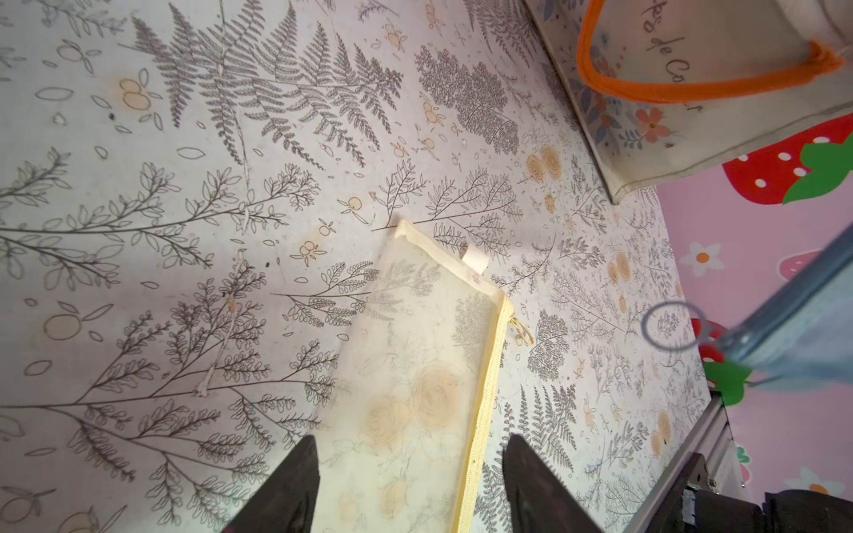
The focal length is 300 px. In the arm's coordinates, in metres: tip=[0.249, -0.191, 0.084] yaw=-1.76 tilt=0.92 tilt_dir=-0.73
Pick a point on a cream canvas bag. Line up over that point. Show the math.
Cream canvas bag: at (739, 92)
Going straight down, the gripper lands at: (337, 416)
Offset right in the image ≈ 0.263 m
Offset up in the image ≈ 0.220 m
Image right, in the arm's axes = (cos(yaw), sin(yaw)) = (cos(-1.76), sin(-1.76)) = (-0.188, -0.982)
Image up, in the arm's axes = (-sin(yaw), cos(yaw)) = (0.982, -0.188)
Move = offset right · image right + offset up · image up = 0.263 · (-0.188, -0.982) + 0.220 · (0.982, -0.188) = (0.167, -0.300) m
Goal = tip + move = (0.249, -0.191) + (0.167, -0.300) = (0.416, -0.491) m
Distance to move = √(0.167² + (-0.300)²) = 0.343 m
Lined up to begin with (within 0.02 m)? 0.343 ≥ 0.02, so no
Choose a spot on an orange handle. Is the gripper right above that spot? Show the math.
Orange handle: at (692, 88)
Going straight down, the gripper lands at: (337, 416)
Offset right in the image ≈ 0.258 m
Offset up in the image ≈ 0.243 m
Image right, in the arm's axes = (cos(yaw), sin(yaw)) = (cos(-1.76), sin(-1.76)) = (-0.188, -0.982)
Image up, in the arm's axes = (-sin(yaw), cos(yaw)) = (0.982, -0.188)
Move = offset right · image right + offset up · image up = 0.258 · (-0.188, -0.982) + 0.243 · (0.982, -0.188) = (0.190, -0.299) m
Goal = tip + move = (0.249, -0.191) + (0.190, -0.299) = (0.439, -0.490) m
Distance to move = √(0.190² + (-0.299)²) = 0.354 m
Lined up (within 0.02 m)? 0.354 ≥ 0.02, so no
